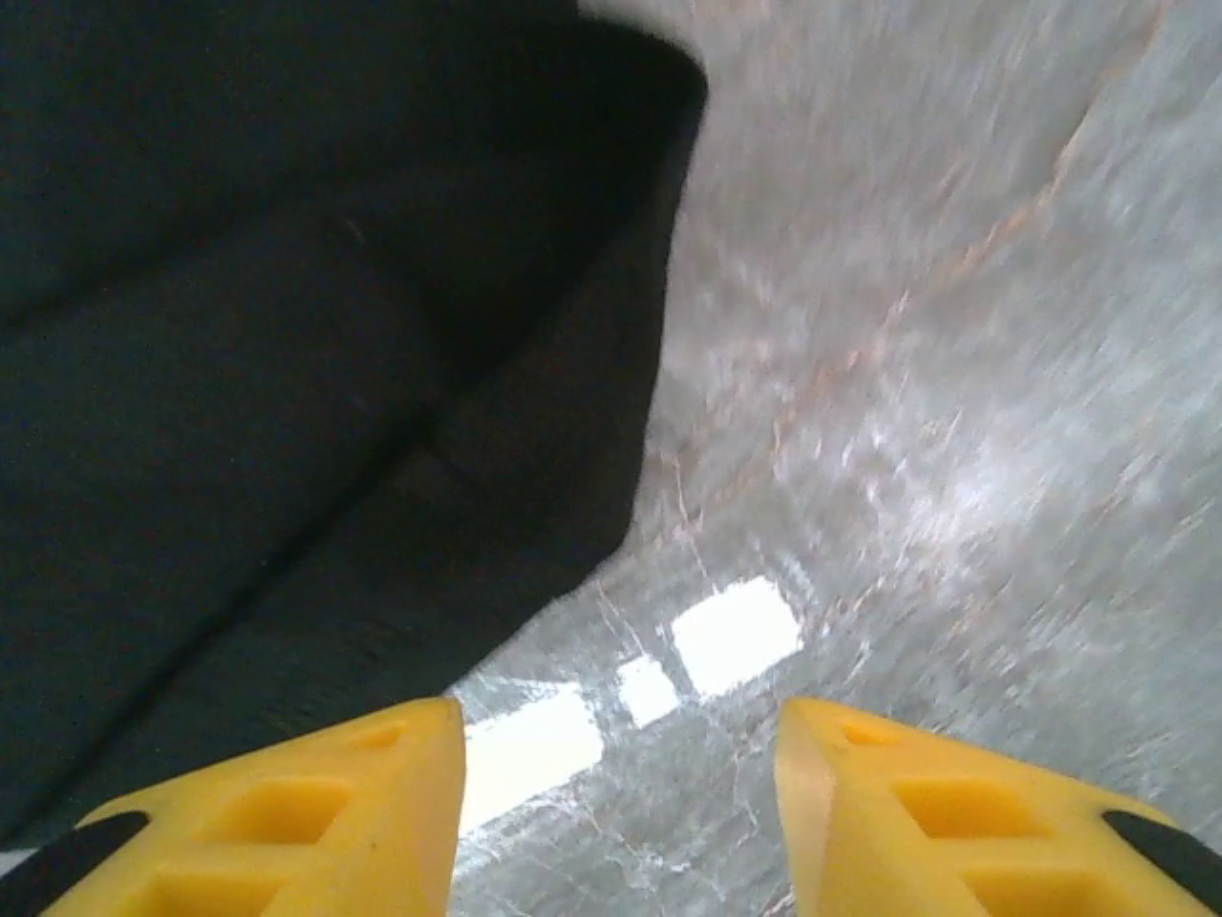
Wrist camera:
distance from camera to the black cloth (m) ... 0.13
